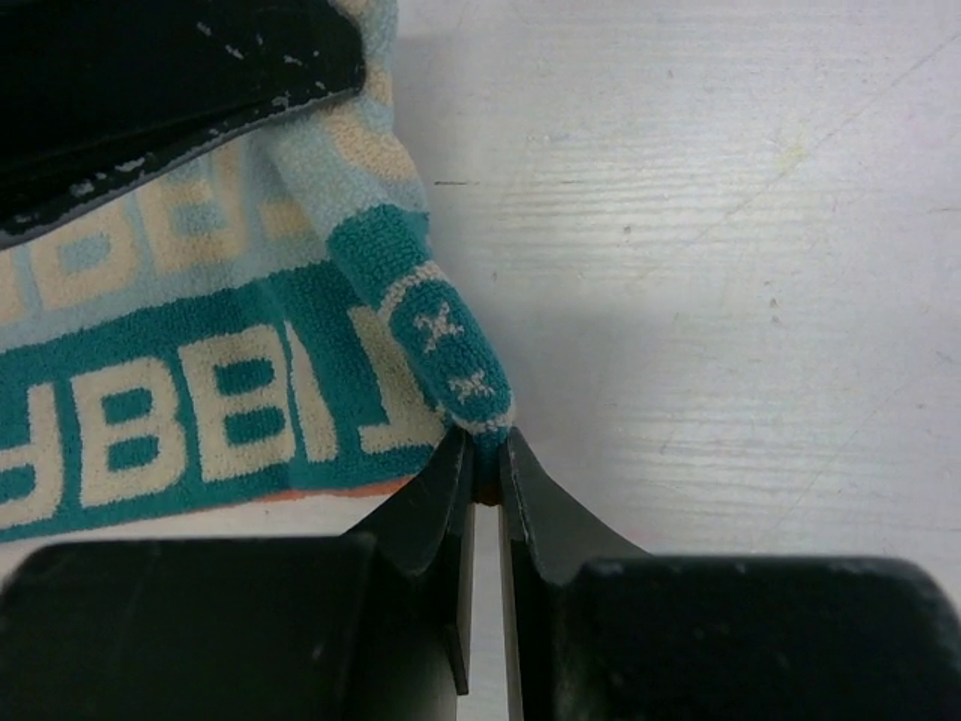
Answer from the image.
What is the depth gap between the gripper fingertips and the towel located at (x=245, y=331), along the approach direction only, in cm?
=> 3.6 cm
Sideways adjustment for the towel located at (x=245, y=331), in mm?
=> 71 mm left
